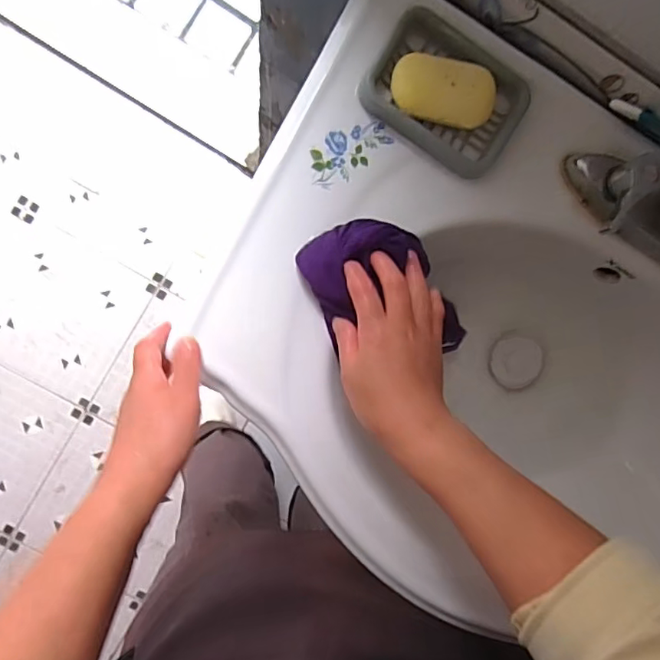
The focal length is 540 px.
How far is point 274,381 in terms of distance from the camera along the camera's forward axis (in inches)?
16.55

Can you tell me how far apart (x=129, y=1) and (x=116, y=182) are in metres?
0.36

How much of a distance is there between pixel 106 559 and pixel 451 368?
0.36m

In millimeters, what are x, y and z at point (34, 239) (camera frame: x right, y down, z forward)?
(-587, -178, 1099)

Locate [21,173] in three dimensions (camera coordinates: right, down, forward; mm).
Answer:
(-605, -305, 1093)

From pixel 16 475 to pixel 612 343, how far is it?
3.674 ft

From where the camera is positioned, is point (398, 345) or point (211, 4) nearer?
point (398, 345)

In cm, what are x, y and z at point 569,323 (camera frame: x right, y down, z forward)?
(23.1, -0.6, 52.3)

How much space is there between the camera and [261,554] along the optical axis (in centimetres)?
54.4

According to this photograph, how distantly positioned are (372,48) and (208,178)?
75.8 cm

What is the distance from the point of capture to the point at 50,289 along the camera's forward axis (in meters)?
1.09

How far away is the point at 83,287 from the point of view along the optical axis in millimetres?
1108

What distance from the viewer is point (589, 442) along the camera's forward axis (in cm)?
52.2

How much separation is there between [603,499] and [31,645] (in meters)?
0.48

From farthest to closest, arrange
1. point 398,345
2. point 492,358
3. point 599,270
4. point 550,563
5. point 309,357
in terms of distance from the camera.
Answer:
point 492,358
point 599,270
point 309,357
point 398,345
point 550,563

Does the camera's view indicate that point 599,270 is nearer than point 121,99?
Yes

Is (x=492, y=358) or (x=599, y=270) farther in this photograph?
(x=492, y=358)

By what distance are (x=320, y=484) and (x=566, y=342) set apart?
285 mm

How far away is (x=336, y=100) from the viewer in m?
0.42

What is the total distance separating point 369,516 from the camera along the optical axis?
1.400ft

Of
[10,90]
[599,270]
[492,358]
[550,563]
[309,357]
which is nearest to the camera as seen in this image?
[550,563]

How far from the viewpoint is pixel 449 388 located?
21.17 inches

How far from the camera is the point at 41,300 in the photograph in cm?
109.6
